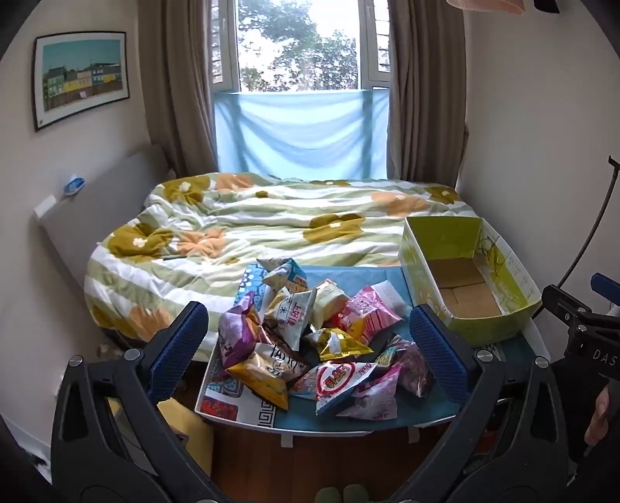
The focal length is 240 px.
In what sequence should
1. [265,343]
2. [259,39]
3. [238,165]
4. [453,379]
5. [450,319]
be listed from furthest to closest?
[238,165]
[259,39]
[265,343]
[450,319]
[453,379]

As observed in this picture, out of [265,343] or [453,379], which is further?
[265,343]

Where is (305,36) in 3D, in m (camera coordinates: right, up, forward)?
(-0.029, 1.281, 1.119)

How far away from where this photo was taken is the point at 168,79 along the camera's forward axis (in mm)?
1102

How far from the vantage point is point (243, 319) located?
15.21 inches

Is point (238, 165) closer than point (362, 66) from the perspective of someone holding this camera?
No

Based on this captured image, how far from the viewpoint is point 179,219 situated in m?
1.093

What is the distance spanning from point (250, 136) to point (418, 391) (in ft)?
5.505

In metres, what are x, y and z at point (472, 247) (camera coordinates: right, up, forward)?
(0.442, -0.029, 0.538)

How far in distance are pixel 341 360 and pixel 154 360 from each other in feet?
1.035

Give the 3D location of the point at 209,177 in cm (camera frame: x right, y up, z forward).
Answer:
(-60.2, 35.8, 131.8)

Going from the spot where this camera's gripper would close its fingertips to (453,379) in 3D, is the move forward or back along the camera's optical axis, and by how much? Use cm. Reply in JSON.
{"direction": "back", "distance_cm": 6.1}

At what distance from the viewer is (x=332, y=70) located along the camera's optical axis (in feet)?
4.141

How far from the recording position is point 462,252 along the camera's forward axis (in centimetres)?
55.0

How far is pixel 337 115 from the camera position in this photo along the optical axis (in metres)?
1.437

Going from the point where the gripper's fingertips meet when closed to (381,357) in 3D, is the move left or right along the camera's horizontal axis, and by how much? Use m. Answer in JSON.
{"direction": "right", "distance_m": 0.121}

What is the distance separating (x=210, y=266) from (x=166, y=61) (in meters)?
1.376

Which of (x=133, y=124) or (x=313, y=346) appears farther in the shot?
(x=133, y=124)

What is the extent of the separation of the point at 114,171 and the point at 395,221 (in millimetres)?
1559

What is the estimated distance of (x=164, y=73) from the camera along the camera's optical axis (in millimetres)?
1051

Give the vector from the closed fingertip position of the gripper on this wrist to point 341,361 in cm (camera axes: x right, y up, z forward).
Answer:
(4.9, -15.5, 19.7)

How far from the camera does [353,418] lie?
0.307m

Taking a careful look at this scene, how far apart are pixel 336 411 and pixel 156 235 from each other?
1039 mm

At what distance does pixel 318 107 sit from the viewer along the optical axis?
1416 millimetres

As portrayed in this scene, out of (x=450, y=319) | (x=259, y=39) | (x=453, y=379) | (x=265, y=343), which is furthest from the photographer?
(x=259, y=39)

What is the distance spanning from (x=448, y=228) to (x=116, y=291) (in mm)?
1184

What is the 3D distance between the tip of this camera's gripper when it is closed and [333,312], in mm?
343
